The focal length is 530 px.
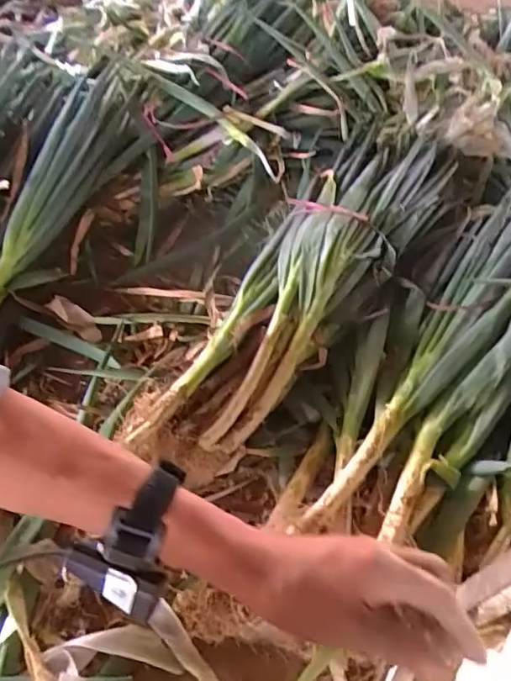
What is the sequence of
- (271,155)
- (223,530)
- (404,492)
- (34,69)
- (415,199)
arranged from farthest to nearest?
1. (34,69)
2. (271,155)
3. (415,199)
4. (404,492)
5. (223,530)

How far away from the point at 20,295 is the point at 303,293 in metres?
0.609

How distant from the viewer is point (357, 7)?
1600 millimetres

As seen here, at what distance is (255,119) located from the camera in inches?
53.66

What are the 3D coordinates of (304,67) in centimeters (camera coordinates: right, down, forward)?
(14.1, -77.9, 151.9)

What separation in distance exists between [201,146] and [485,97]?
83.8 cm

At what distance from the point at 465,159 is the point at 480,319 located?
68.0cm

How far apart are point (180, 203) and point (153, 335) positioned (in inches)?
21.02

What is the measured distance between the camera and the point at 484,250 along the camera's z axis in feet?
3.903

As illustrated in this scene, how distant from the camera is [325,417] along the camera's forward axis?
38.38 inches

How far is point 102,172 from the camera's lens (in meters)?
1.357

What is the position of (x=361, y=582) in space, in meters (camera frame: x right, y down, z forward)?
(0.066, 0.151, 0.332)

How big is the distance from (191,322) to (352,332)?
338 mm

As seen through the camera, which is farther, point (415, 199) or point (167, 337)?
point (415, 199)

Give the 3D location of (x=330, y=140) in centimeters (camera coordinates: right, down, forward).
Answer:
(21.0, -55.8, 148.7)

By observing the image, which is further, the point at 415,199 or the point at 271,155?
the point at 271,155

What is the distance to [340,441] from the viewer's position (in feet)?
2.885

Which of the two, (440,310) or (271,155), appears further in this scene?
(271,155)

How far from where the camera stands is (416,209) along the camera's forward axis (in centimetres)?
127.2

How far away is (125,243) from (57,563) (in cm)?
79.0

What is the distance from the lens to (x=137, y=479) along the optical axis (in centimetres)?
35.0

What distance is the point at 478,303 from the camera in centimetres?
102.3

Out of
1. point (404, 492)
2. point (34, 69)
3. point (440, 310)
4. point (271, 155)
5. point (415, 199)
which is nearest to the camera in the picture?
point (404, 492)
